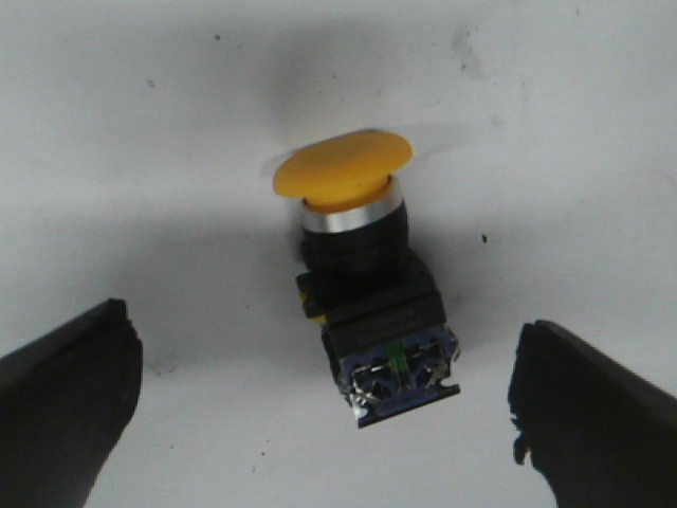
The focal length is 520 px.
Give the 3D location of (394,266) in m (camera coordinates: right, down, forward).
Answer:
(0.015, 0.010, 0.144)

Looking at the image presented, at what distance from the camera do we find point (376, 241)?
13.8cm

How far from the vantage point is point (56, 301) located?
0.15 metres

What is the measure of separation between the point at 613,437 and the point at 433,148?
0.340ft

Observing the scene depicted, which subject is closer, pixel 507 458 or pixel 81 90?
pixel 81 90

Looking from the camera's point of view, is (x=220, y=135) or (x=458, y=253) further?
(x=458, y=253)

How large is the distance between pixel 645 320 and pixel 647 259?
23mm

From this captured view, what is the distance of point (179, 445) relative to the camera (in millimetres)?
170

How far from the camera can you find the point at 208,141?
0.15 meters

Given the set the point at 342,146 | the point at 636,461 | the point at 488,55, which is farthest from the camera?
the point at 488,55

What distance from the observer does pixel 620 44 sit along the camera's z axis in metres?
0.16

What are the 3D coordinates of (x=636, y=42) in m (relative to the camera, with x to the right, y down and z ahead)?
(0.093, -0.058, 0.163)

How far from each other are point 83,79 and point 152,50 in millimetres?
20

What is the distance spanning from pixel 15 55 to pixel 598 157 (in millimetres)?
174

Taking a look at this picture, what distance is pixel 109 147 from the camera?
0.477 feet

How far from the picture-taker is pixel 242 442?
0.570 ft

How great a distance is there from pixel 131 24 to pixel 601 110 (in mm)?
142

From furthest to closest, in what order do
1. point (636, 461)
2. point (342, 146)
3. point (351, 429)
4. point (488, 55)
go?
point (351, 429) > point (488, 55) > point (342, 146) > point (636, 461)

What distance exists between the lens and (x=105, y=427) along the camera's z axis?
86mm

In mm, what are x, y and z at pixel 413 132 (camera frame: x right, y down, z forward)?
(23, -30, 159)

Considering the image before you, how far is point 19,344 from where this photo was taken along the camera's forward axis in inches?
6.05

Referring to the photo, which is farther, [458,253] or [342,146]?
[458,253]
